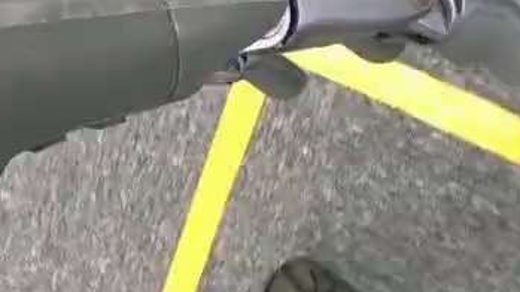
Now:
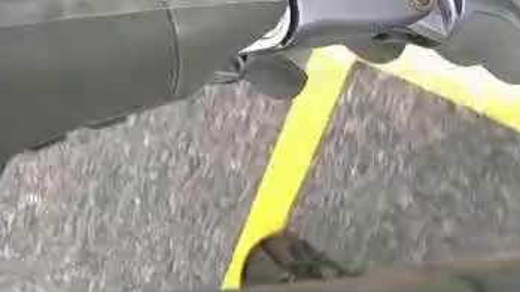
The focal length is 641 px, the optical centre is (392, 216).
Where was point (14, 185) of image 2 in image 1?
out of view
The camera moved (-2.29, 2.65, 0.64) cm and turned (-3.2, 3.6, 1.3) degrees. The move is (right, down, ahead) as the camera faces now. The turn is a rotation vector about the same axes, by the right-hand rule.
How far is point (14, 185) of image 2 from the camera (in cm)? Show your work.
Match in image 1: out of view, so can't triangulate
Depth by eye ≈ 44.4 cm
